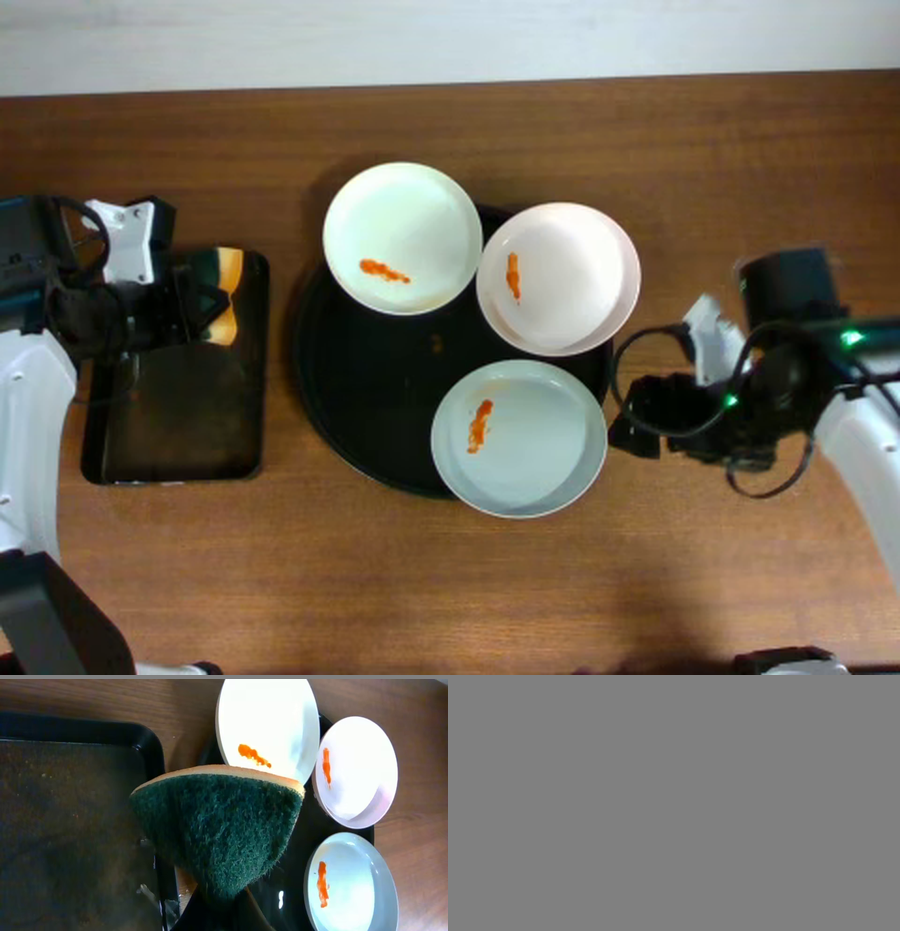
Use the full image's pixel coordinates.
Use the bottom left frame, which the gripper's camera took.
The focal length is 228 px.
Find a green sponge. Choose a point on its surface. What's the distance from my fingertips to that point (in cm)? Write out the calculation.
Where the fingertips would meet: pixel (221, 886), depth ≈ 9.5 cm
Green sponge: pixel (217, 829), depth ≈ 7.0 cm
Ahead = object depth - fingertip depth = 7.0 - 9.5 = -2.5 cm
Right of the fingertips ≈ -0.1 cm
Down from the fingertips ≈ -2.6 cm
Distance = sqrt(ahead^2 + right^2 + down^2) = sqrt((-2.5)^2 + (-0.1)^2 + (-2.6)^2) = 3.6 cm
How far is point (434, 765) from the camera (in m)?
0.641
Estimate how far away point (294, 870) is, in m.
0.333
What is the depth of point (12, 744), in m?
0.189
